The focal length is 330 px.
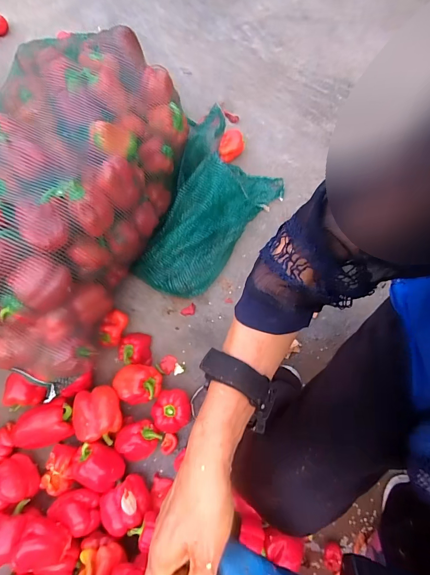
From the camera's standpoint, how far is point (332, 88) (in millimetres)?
1041

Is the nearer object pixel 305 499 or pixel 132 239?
pixel 305 499

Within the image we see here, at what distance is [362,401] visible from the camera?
364 millimetres

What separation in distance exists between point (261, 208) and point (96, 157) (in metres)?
0.421

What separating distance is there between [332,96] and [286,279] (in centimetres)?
99.7

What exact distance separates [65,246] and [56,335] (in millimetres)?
163

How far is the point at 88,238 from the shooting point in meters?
0.598

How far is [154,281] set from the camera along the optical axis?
792mm

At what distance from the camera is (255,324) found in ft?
0.921

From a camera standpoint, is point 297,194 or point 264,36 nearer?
point 297,194

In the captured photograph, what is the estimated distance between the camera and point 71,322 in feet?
2.028

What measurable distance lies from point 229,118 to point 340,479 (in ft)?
3.141

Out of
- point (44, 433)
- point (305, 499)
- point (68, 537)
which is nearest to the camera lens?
point (305, 499)

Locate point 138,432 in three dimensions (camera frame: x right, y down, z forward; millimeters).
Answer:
(-151, 287, 653)

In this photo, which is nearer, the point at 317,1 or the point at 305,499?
the point at 305,499

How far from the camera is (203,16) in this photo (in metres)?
1.160

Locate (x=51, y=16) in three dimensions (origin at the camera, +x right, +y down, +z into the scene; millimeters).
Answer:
(-523, -865, 1092)

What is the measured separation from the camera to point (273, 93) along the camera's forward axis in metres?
1.047

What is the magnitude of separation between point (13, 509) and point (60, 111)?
0.743 meters

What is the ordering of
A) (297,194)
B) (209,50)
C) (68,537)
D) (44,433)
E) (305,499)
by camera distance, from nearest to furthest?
1. (305,499)
2. (68,537)
3. (44,433)
4. (297,194)
5. (209,50)

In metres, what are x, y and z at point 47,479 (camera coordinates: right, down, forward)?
(-0.326, 0.374, 0.648)

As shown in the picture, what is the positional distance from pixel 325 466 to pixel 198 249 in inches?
23.72

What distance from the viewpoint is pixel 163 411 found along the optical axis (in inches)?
26.34
